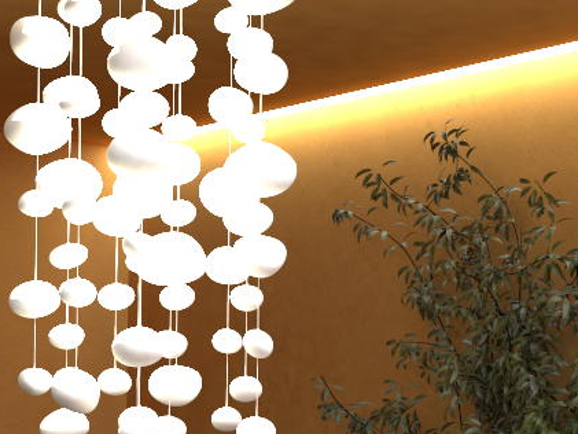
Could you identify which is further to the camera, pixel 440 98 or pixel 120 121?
pixel 440 98

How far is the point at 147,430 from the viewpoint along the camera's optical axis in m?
2.44

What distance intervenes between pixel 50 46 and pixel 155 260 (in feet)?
1.74

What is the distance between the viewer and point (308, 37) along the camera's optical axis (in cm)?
523

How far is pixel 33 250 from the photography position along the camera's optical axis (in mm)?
7801

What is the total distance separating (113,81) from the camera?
6172mm

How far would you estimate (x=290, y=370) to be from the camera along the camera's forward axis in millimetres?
6778

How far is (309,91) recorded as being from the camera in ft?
20.8

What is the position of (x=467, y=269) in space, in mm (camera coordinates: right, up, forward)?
(847, -252, 5781)

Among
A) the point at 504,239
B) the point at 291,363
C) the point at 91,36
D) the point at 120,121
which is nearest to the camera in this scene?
the point at 120,121

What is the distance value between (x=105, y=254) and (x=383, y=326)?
2.59m

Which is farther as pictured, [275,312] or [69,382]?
[275,312]

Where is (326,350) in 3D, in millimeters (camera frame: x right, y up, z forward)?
(200, -723, 6547)

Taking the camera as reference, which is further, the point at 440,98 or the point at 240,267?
the point at 440,98

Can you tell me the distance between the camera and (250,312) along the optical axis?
711cm

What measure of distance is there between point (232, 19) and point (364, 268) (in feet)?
11.3

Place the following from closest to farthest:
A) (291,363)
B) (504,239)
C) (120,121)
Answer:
(120,121), (504,239), (291,363)

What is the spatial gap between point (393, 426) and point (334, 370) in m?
1.16

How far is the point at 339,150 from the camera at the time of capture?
658 centimetres

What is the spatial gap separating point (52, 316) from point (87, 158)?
3.52 feet

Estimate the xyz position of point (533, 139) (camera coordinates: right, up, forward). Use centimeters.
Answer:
(110, 35, 553)

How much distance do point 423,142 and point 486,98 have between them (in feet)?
1.46

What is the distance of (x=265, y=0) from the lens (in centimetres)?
265
